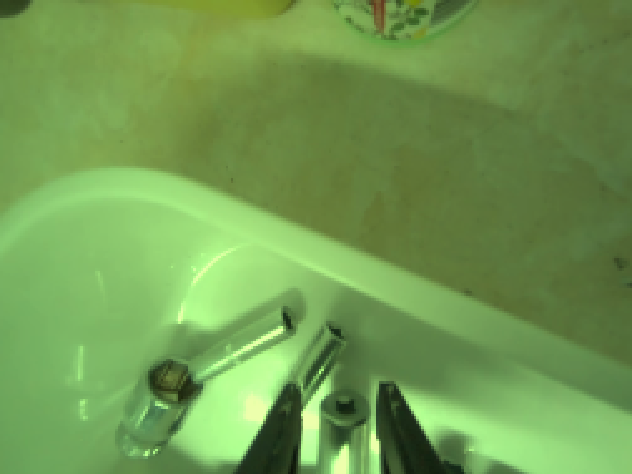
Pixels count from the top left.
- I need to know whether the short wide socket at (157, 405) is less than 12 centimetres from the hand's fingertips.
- yes
